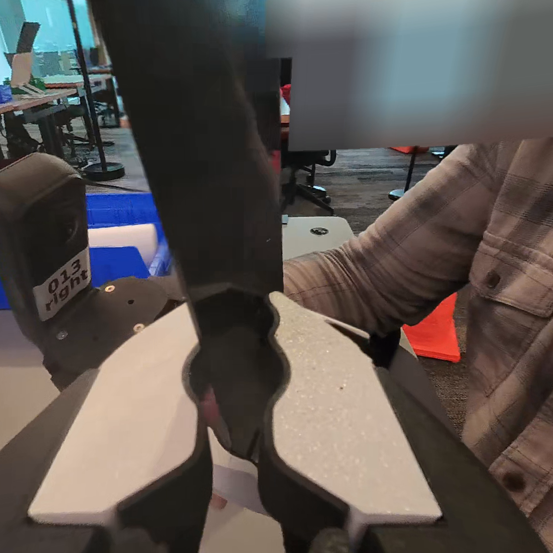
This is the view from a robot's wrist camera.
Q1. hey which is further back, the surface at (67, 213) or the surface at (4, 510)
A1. The surface at (67, 213)

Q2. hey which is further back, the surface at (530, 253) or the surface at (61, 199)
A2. The surface at (530, 253)

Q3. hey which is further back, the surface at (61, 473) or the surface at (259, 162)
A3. The surface at (259, 162)

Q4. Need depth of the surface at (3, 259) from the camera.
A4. Roughly 6.4 inches

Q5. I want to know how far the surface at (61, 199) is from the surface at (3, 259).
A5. Roughly 1.5 inches

